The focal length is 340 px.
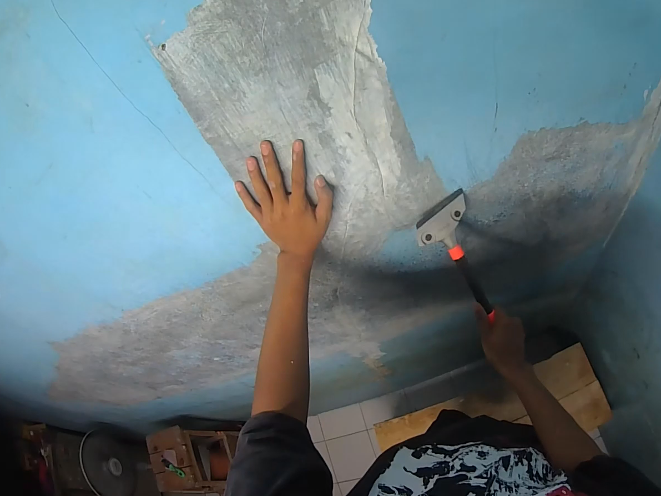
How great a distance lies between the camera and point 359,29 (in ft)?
0.944

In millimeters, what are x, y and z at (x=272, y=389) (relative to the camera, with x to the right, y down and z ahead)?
(-79, 174, 397)

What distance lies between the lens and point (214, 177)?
16.25 inches

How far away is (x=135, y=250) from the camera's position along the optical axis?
48.4 centimetres

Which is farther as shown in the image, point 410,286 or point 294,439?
point 410,286

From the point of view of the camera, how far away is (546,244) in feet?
2.528

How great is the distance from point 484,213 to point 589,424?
1.342 metres

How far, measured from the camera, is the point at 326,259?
0.614 m

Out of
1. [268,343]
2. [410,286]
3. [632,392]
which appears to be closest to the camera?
[268,343]

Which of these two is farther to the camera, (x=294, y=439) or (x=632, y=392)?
(x=632, y=392)

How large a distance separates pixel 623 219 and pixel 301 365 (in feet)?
3.157

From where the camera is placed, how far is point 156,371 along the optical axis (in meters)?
0.934

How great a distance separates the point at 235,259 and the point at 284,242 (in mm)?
118

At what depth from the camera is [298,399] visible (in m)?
0.403

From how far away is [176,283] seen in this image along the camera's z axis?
0.582 meters

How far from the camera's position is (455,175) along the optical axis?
495mm

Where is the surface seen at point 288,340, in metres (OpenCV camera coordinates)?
(-0.057, 0.118, 0.430)

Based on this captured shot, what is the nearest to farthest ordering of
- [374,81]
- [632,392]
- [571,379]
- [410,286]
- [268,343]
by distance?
[374,81], [268,343], [410,286], [632,392], [571,379]

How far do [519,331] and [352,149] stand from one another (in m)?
0.413

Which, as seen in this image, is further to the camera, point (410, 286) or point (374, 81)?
point (410, 286)

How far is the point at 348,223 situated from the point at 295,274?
0.127 metres

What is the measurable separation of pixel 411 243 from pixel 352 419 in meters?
1.694

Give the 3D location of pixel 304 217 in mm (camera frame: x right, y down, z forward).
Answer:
(-35, -40, 461)
